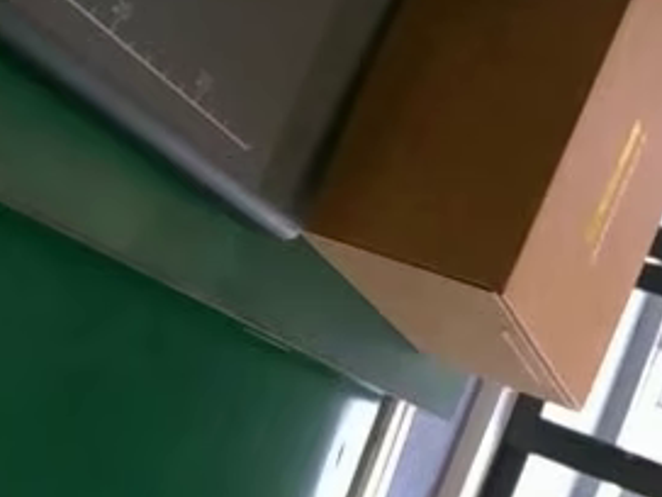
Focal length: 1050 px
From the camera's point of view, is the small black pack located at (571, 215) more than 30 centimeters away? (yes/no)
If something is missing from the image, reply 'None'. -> None
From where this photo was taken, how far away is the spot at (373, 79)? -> 48.3 centimeters, roughly.
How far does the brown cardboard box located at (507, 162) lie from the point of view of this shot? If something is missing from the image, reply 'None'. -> It's about 45.6 centimeters away.
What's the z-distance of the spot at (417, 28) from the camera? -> It's about 48.4 centimeters away.
